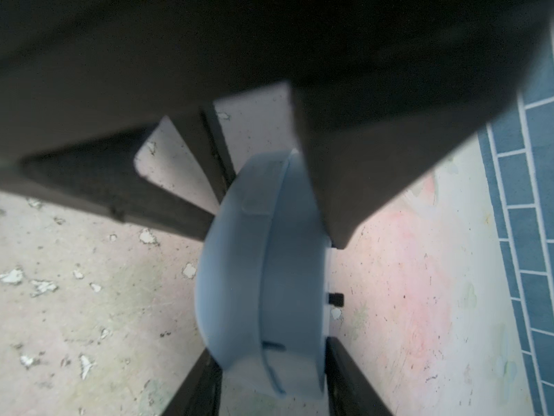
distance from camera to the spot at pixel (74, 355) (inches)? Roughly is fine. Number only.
4
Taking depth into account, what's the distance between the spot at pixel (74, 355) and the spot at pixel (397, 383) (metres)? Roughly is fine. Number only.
0.28
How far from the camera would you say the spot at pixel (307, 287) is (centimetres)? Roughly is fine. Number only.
6
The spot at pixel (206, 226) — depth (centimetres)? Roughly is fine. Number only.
8
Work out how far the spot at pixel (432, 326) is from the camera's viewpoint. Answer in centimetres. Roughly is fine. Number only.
29
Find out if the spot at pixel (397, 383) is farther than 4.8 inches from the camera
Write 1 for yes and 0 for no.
1
